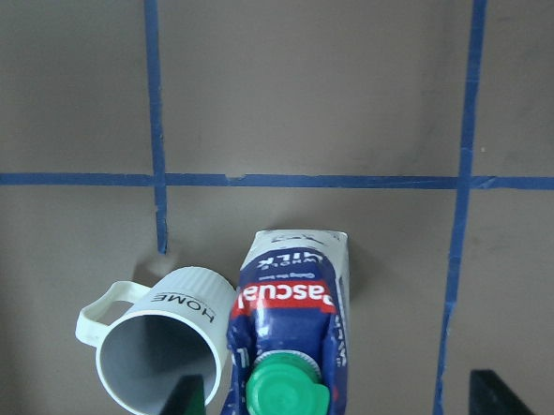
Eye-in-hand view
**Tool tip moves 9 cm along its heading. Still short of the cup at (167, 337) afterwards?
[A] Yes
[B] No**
[A]

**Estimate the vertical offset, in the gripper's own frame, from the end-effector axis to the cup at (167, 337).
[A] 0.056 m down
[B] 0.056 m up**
[A]

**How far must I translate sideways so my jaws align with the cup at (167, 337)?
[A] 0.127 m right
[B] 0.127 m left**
[B]

